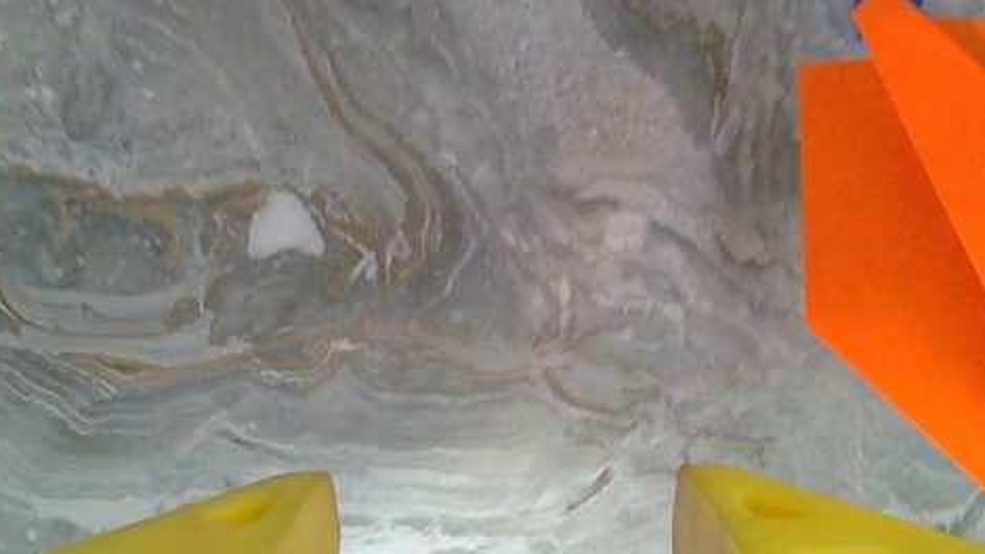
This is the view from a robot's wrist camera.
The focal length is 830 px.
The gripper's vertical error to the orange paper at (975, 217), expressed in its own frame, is 38 millimeters down.
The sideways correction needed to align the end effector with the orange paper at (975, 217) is 143 millimeters right.
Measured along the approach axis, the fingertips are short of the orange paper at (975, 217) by 152 millimeters.
